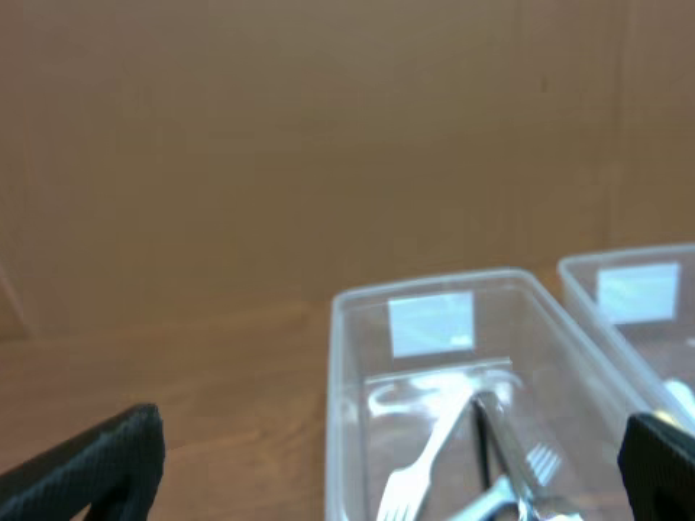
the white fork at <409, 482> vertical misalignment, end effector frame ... Down 8 inches
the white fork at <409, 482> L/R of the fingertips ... Right
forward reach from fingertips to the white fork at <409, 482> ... 6 inches
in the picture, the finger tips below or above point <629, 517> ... Above
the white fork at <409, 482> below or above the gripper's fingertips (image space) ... Below
